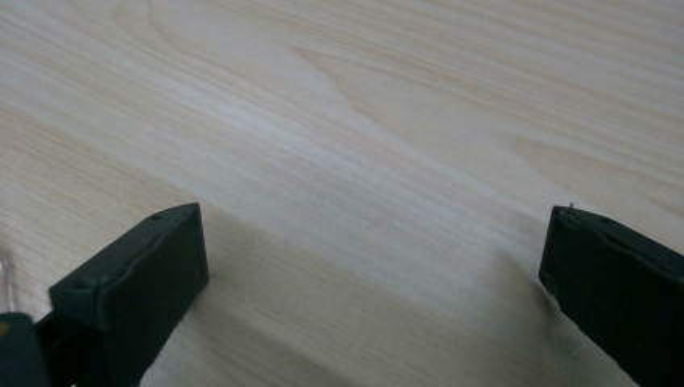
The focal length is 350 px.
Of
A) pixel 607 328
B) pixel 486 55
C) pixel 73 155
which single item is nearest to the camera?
pixel 607 328

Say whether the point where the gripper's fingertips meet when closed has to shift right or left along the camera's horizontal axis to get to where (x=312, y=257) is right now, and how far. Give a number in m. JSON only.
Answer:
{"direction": "left", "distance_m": 0.017}

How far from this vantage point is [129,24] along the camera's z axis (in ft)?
0.46

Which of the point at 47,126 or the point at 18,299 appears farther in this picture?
the point at 47,126

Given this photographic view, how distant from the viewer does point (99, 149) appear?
0.12 metres

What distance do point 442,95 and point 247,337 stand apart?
0.341 feet

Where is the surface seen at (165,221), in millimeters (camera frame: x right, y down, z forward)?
(-36, 6, 71)

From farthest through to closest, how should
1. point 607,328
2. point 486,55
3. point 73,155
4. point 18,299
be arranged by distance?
point 486,55, point 73,155, point 18,299, point 607,328

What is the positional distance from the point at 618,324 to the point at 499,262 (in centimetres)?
3.7

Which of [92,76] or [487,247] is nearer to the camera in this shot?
[487,247]

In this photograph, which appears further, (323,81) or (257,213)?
(323,81)

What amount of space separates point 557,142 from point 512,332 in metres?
0.07

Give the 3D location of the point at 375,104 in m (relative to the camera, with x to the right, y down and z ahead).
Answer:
(0.012, -0.032, 0.127)

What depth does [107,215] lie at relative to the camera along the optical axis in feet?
0.34

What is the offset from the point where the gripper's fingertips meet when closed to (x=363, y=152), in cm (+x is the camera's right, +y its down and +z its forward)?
(-0.1, -2.0, 0.5)

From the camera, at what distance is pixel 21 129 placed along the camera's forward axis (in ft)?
0.39

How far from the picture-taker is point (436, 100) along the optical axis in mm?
129

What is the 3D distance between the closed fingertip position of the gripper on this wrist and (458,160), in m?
0.04

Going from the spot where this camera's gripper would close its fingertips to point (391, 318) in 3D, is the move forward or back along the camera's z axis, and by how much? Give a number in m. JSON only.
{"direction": "back", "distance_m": 0.018}

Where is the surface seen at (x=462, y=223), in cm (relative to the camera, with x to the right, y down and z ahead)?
(3.7, 0.9, 10.7)

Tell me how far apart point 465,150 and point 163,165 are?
0.10 m

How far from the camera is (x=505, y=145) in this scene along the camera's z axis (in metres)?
0.12

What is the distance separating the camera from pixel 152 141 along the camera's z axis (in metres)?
0.12

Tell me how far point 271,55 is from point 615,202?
0.13 meters

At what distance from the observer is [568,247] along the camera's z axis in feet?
0.25

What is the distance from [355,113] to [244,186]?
46mm

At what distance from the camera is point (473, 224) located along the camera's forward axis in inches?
4.22
